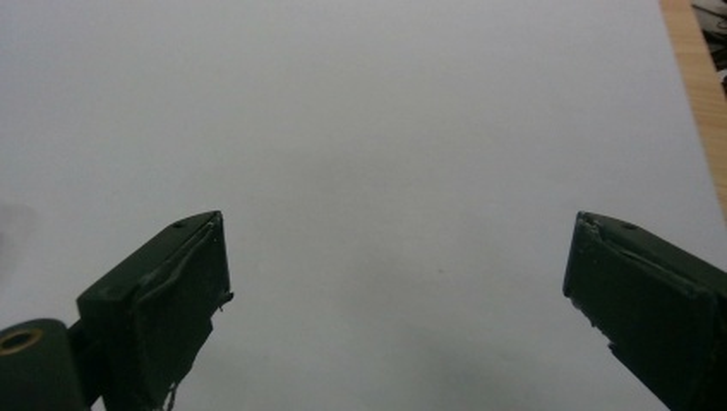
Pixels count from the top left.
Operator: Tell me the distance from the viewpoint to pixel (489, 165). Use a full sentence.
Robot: The distance from the camera to pixel (489, 165) is 19.3 centimetres.
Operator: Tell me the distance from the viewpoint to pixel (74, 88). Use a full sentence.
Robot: The distance from the camera to pixel (74, 88) is 21.4 centimetres.
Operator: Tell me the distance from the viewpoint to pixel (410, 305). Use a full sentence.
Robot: The distance from the camera to pixel (410, 305) is 14.9 centimetres.
